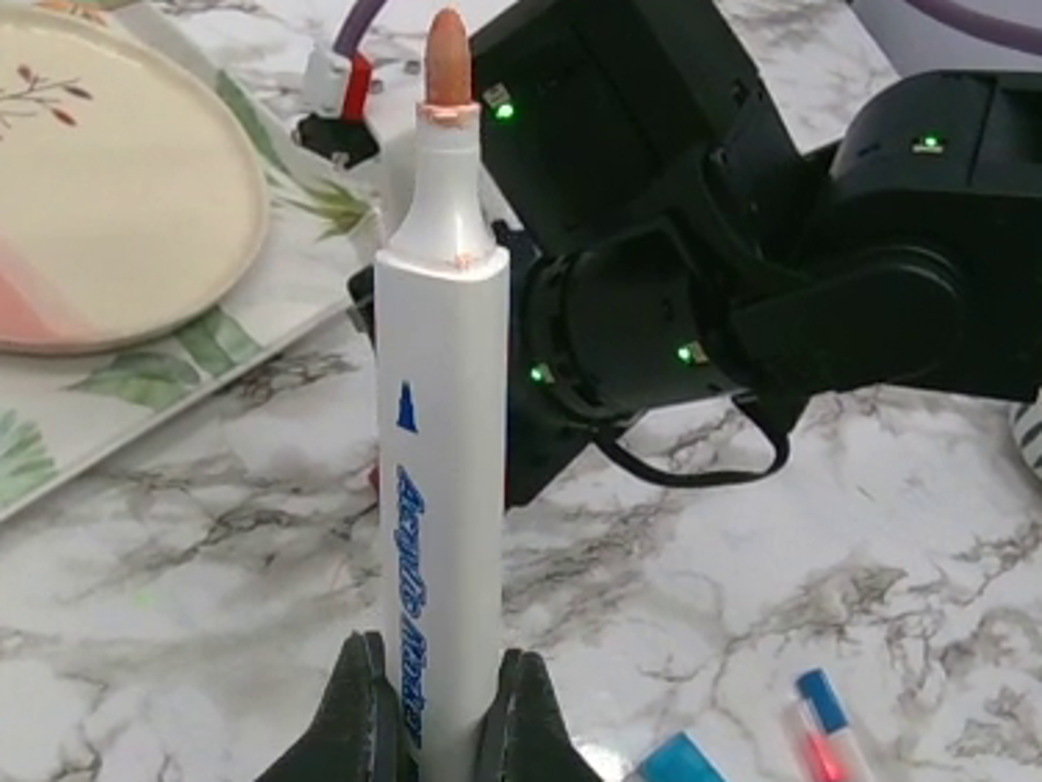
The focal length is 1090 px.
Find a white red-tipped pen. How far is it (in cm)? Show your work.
Location: (436, 414)
Edge pixels: (381, 496), (502, 496)
Span in the image = 502 - 381 = 121 px
Actual span ≈ 1.2 cm
Depth = focal length · actual span / span in the image = 1090 · 1.2 / 121 = 10.8 cm
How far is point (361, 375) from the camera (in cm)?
50.9
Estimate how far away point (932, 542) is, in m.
0.599
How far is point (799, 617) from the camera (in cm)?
53.6
